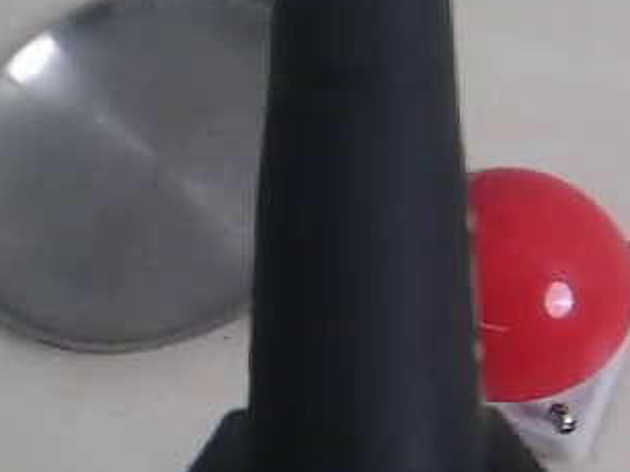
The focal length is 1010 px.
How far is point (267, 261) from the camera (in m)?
0.09
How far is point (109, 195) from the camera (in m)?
0.47
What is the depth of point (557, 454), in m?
0.35
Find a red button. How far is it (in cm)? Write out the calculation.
Location: (553, 259)
Edge pixels: (549, 175), (564, 388)
Span in the image = √((564 - 549)² + (388 - 175)²) = 214 px
Actual span ≈ 7.2 cm
Depth = focal length × actual span / span in the image = 1010 × 7.2 / 214 = 34.0 cm
